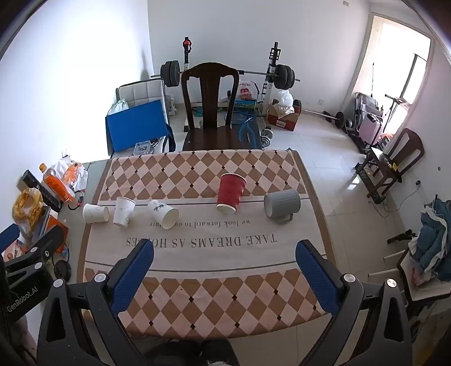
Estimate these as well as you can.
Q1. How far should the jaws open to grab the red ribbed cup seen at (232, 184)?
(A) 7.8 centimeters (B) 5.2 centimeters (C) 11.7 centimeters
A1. A

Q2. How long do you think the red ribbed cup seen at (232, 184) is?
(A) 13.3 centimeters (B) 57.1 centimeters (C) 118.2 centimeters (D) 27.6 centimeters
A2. A

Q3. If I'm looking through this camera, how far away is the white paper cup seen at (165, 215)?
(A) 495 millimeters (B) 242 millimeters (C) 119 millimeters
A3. A

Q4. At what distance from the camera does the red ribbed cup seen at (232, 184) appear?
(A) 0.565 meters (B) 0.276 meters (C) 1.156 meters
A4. A

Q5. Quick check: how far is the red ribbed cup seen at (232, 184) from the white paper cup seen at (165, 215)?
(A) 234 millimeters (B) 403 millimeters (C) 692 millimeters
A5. A

